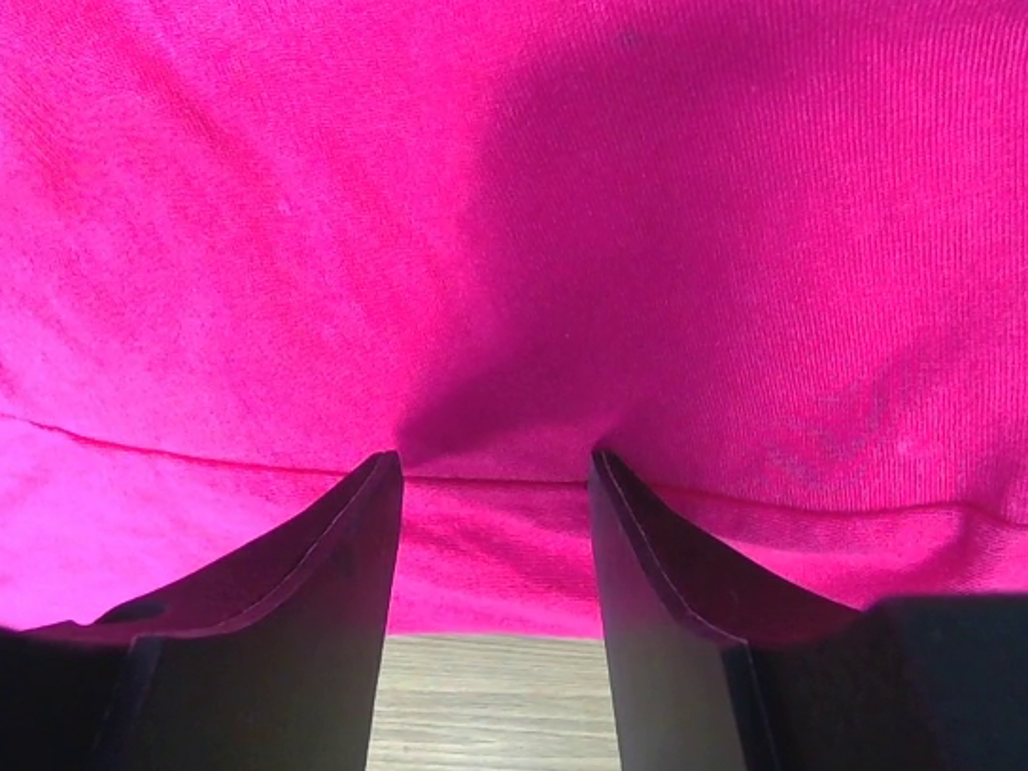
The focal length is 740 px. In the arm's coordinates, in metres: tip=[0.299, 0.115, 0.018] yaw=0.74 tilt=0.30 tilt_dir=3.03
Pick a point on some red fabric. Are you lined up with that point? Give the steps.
Red fabric: pixel (734, 199)
Where the gripper would land: (498, 453)
Gap right in the picture ≈ 0.038 m
Gap up in the picture ≈ 0.058 m
Picture right, in the arm's axes = (cos(yaw), sin(yaw)) = (cos(0.74), sin(0.74)) = (0.738, 0.674)
Picture up, in the arm's axes = (-sin(yaw), cos(yaw)) = (-0.674, 0.738)
Move = gap right * picture right + gap up * picture up = 0.038 * (0.738, 0.674) + 0.058 * (-0.674, 0.738) = (-0.011, 0.068) m
Goal = tip + move = (0.299, 0.115) + (-0.011, 0.068) = (0.288, 0.183) m
Distance to move = sqrt((-0.011)^2 + 0.068^2) = 0.069 m
Lined up (within 0.02 m)? 0.069 >= 0.02, so no
